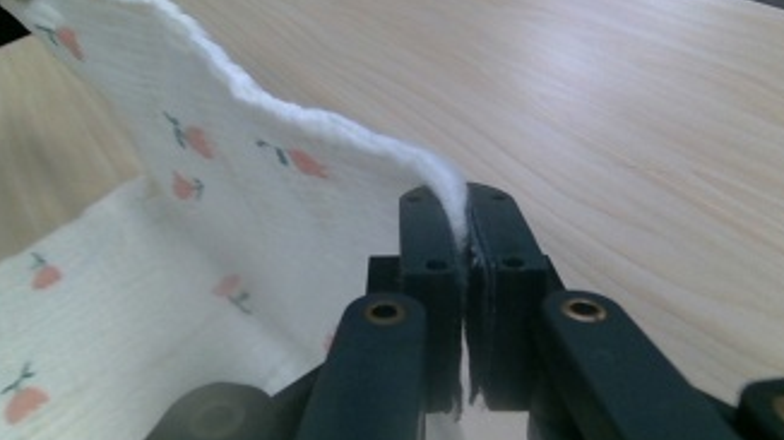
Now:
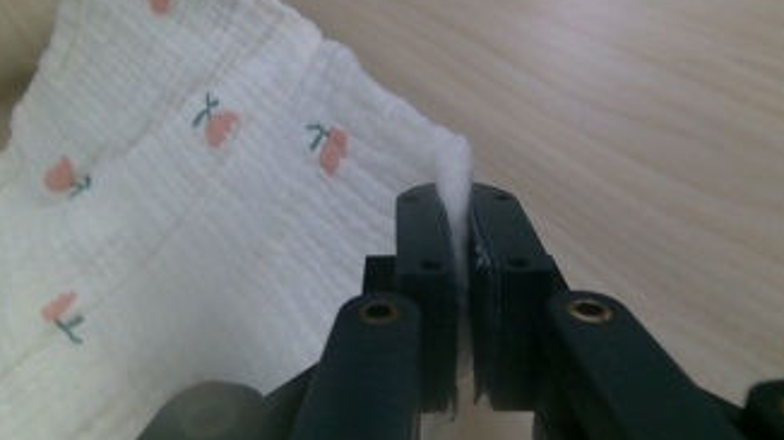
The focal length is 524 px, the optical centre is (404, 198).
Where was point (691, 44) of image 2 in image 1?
[659, 156]
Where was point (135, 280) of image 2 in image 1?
[194, 329]
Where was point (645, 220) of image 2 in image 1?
[621, 302]
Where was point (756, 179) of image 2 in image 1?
[707, 274]
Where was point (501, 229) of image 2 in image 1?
on the gripper
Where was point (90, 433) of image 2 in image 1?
out of view
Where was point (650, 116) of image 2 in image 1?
[626, 215]
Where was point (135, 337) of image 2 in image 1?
[196, 380]
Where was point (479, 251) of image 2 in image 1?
on the gripper
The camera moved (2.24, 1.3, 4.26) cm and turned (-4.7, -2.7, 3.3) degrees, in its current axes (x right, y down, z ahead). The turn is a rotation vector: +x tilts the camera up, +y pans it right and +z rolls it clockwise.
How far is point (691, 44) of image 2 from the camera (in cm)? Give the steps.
In image 1: (659, 156)
Lens distortion: small
Corrected for the turn = (659, 156) rotated by (4.7, 2.7, -3.3) degrees = (689, 95)
Shift in y = 95 − 44 = 51 px
Pixels from centre = 95 − 198 = -103 px
Depth = (focal length × move down − pixels from centre × move ahead) ÷ shift = (524 × 1.3 − (-103) × 4.26) ÷ 51 = (681.2 − (-438.78)) ÷ 51 = 1119.98 ÷ 51 = 22.0 cm
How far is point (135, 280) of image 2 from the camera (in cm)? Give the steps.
In image 1: (194, 329)
Lens distortion: small
Corrected for the turn = (194, 329) rotated by (4.7, 2.7, -3.3) degrees = (232, 293)
Shift in x = 232 − 135 = 97 px
Pixels from centre = 232 − 404 = -172 px
Depth = (focal length × move right − pixels from centre × move ahead) ÷ shift = (524 × 2.24 − (-172) × 4.26) ÷ 97 = (1173.76 − (-732.72)) ÷ 97 = 1906.48 ÷ 97 = 19.7 cm
